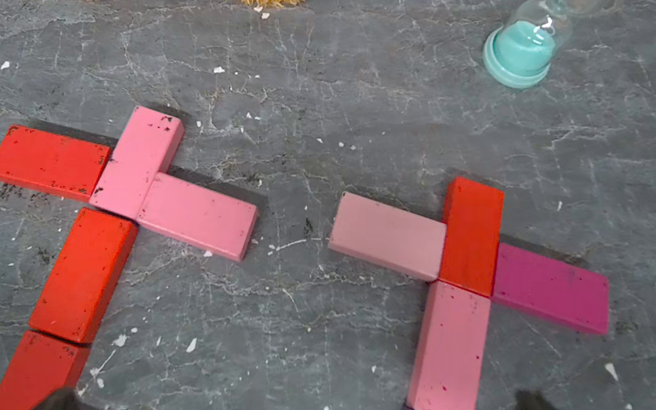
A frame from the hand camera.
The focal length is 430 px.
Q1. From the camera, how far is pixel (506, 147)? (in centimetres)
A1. 28.0

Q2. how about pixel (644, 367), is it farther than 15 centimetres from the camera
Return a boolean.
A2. true

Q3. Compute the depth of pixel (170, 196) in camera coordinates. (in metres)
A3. 0.236

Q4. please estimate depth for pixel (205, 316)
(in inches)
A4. 9.2

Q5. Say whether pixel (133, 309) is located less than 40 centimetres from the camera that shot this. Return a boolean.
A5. true

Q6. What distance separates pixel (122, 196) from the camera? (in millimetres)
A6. 233

